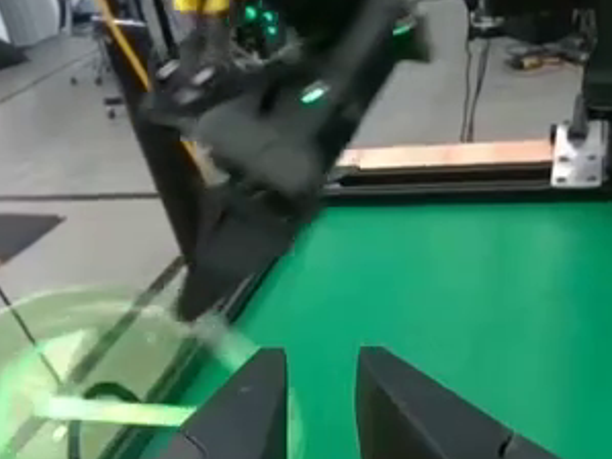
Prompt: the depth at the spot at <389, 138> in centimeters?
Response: 355 cm

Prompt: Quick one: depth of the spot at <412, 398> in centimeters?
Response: 8 cm

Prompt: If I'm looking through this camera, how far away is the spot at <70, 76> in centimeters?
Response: 615 cm

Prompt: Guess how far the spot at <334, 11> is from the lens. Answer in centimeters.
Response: 35 cm

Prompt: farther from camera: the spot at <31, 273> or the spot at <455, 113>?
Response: the spot at <455, 113>

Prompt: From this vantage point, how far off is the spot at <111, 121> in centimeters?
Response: 491 cm

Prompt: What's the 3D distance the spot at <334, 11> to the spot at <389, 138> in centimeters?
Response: 325 cm

